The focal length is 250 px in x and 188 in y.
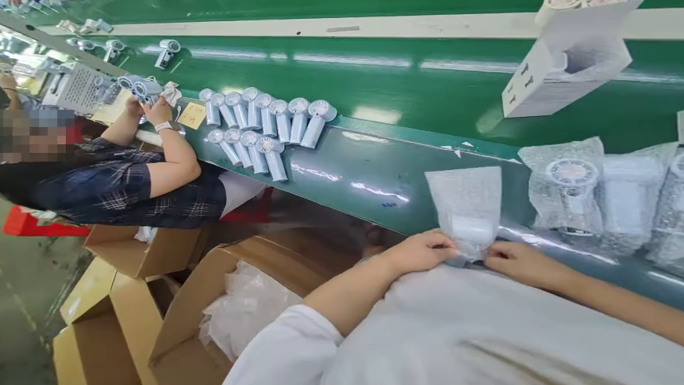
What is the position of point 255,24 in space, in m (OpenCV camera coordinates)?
(-0.300, -0.788, 0.730)

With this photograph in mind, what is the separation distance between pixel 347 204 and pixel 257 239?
1.734 ft

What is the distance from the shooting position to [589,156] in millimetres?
455

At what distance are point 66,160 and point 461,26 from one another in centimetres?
115.1

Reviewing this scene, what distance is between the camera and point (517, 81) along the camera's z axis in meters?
0.456

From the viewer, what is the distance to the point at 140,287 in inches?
48.80

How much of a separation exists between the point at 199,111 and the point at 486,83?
2.714 feet

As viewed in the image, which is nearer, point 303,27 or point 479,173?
point 479,173

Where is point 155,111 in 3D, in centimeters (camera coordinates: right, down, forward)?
(-60.9, -34.5, 67.3)

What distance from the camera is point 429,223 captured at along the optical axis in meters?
0.562

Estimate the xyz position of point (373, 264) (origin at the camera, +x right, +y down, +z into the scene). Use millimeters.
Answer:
(43, 143, 422)

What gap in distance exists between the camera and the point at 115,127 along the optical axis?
76.3cm

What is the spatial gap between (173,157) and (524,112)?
34.70 inches

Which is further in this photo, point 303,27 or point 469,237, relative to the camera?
point 303,27

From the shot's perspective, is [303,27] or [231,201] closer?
[303,27]

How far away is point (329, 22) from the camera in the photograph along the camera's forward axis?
2.078 ft

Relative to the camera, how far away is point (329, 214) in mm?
1381

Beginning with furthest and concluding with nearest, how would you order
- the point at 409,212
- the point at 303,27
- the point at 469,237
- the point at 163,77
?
1. the point at 163,77
2. the point at 303,27
3. the point at 409,212
4. the point at 469,237

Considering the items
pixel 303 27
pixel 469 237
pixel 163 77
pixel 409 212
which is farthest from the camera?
pixel 163 77

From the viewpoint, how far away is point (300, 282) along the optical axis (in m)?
0.730

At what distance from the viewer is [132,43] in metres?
0.876

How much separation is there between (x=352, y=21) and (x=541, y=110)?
0.547 metres

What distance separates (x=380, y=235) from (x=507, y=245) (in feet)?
3.007
